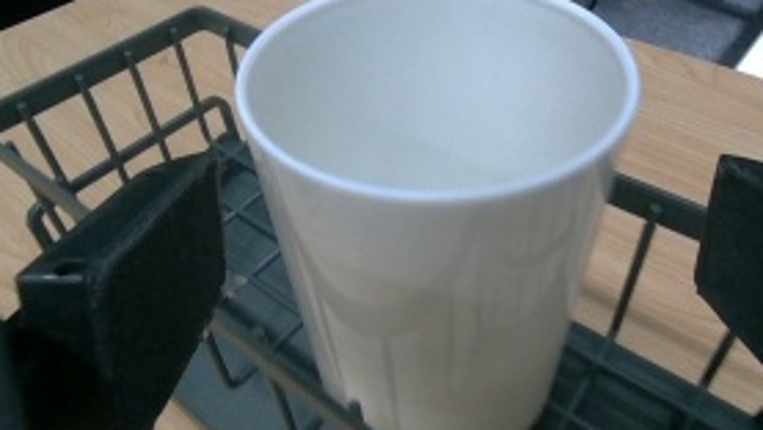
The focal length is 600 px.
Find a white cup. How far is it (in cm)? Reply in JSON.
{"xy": [436, 89], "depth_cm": 14.9}
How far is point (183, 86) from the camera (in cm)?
38.0
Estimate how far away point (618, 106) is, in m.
0.108
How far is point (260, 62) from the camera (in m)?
0.116
